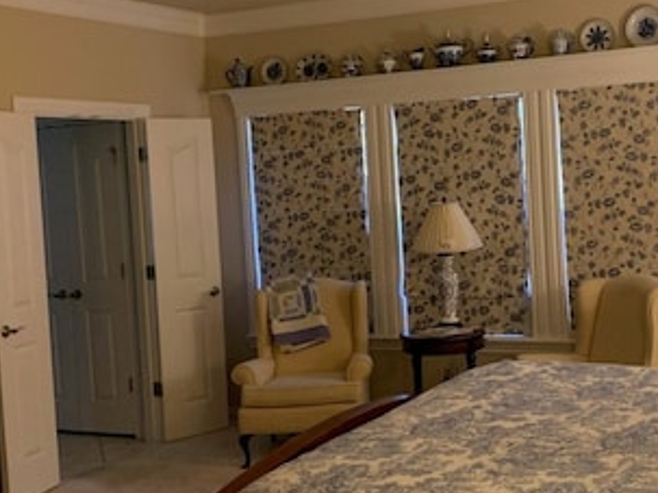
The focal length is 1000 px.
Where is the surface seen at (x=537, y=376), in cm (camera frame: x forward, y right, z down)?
(380, 80, 50)

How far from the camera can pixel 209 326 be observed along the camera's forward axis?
21.3 feet

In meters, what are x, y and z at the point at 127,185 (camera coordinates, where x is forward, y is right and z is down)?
(6.27, -1.22, -0.37)

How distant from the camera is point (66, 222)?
263 inches

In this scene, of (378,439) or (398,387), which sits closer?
(378,439)

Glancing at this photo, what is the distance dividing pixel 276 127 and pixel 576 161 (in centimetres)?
200

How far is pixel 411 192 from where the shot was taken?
6112 millimetres

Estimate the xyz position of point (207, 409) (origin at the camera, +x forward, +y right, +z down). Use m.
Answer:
(6.46, -0.75, 1.02)

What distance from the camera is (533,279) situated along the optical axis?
5750 millimetres

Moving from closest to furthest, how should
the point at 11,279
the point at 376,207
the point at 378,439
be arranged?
the point at 378,439 < the point at 11,279 < the point at 376,207

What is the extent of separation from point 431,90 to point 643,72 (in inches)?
50.1

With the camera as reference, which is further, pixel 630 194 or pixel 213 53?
pixel 213 53

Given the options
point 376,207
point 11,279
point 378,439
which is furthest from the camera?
point 376,207

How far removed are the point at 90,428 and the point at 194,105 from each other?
2.20 metres

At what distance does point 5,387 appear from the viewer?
517 cm

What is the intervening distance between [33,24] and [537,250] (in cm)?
303

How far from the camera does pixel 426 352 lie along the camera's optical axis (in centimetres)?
554

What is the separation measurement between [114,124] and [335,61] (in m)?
1.42

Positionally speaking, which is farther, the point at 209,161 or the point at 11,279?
the point at 209,161

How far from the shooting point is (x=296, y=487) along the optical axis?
8.73 ft

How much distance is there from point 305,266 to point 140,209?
3.59 ft

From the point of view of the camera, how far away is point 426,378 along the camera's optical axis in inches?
242

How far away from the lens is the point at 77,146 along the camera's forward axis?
6.56m
